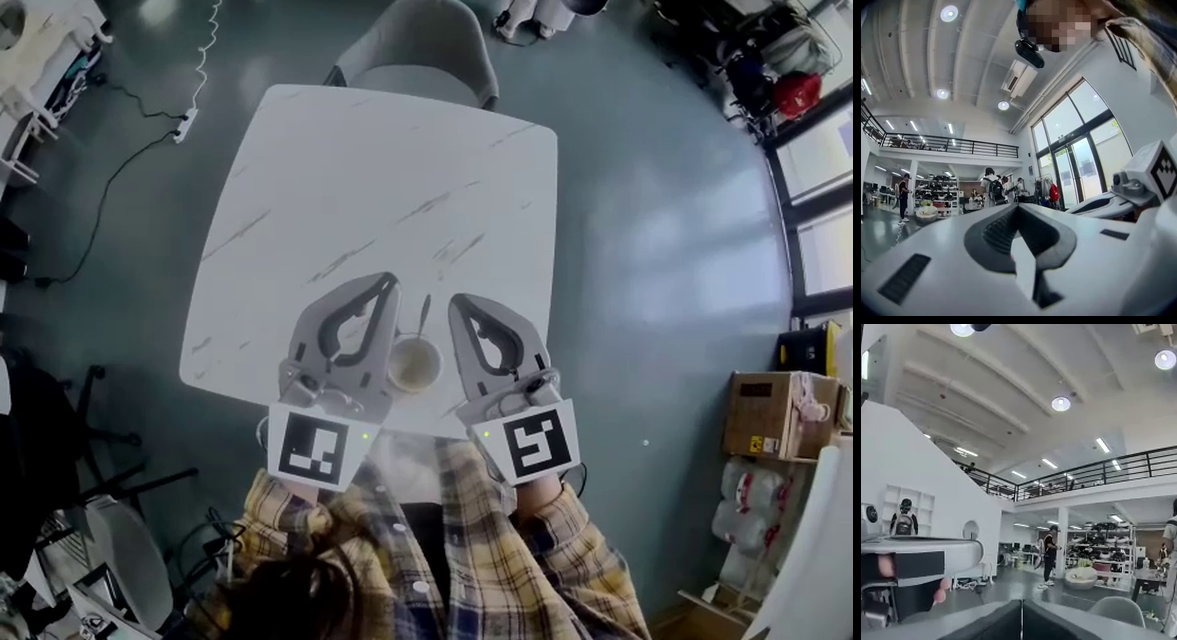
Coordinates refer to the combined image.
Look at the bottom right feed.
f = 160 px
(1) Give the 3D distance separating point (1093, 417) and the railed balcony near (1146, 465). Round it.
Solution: roughly 249cm
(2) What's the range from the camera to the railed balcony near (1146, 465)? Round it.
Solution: roughly 360cm
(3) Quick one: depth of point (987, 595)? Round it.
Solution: roughly 246cm
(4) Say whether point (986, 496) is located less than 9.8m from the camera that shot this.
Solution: yes
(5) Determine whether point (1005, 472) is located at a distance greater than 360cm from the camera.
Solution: yes
